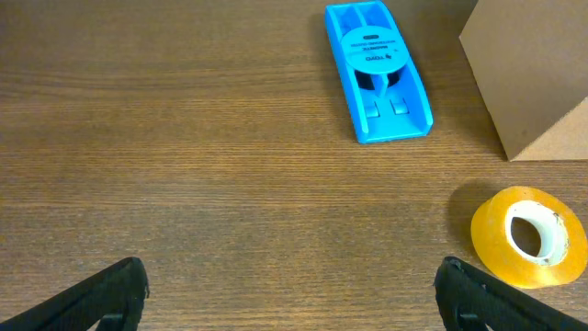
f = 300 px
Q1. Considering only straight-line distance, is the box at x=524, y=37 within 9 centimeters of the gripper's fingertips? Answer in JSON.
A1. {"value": false}

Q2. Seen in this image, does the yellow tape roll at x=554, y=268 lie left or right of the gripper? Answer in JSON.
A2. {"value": "right"}

